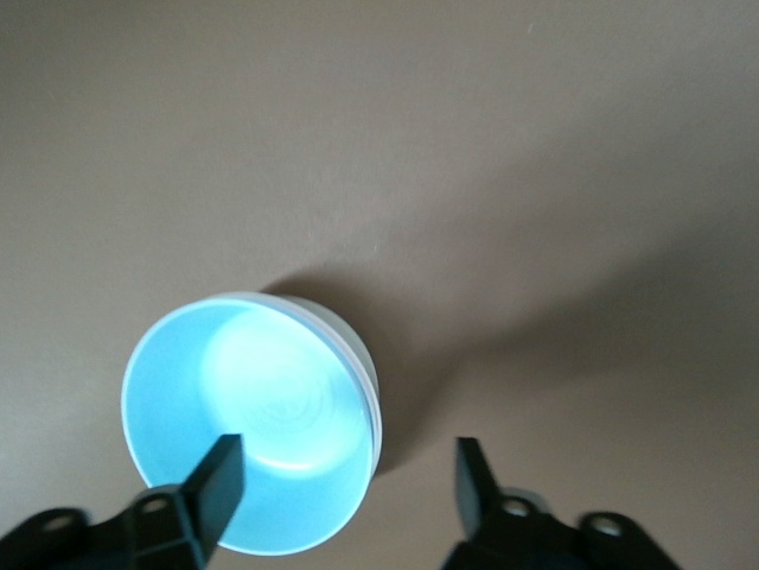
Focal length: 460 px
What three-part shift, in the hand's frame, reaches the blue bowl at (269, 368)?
Left 46 millimetres, up 9 millimetres, forward 74 millimetres.
